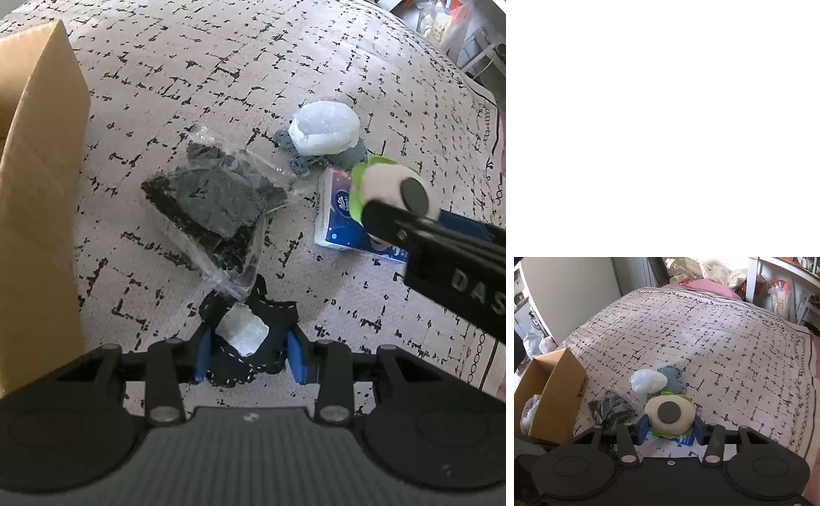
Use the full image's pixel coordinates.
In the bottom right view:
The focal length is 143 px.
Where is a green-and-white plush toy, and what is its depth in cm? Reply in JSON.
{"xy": [670, 412], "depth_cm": 13.3}
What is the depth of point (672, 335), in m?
0.328
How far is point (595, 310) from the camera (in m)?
1.273
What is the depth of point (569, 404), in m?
0.215
